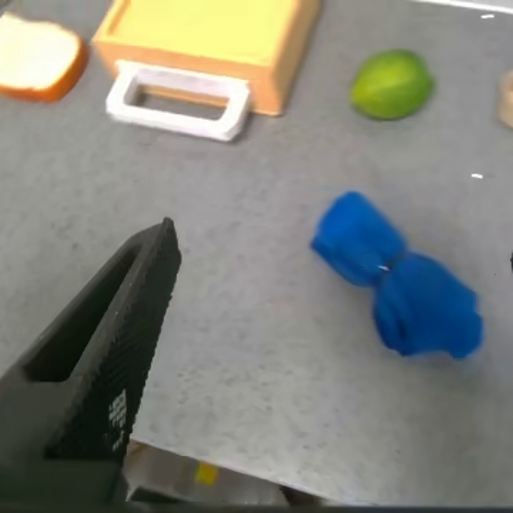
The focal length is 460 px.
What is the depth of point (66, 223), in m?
0.49
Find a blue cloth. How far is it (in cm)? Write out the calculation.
Pixel: (425, 315)
Edge pixels: (321, 224), (469, 353)
Size in pixels = √((469 - 321)² + (353 - 224)²) = 196 px
True size ≈ 16.7 cm
Distance = focal length · true size / size in pixels = 460 · 16.7 / 196 = 39.2 cm
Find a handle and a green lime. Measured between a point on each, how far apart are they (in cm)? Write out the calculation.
Handle: pixel (137, 73), depth ≈ 49.4 cm
Green lime: pixel (394, 83), depth ≈ 45.2 cm
Difference across the image ≈ 26.9 cm
Depth difference = 49.4 - 45.2 = 4.2 cm
Distance = √(difference across the image² + depth difference²) = √(26.9² + 4.2²) = 27.2 cm
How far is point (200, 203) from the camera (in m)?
0.48
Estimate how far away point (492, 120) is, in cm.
48.8
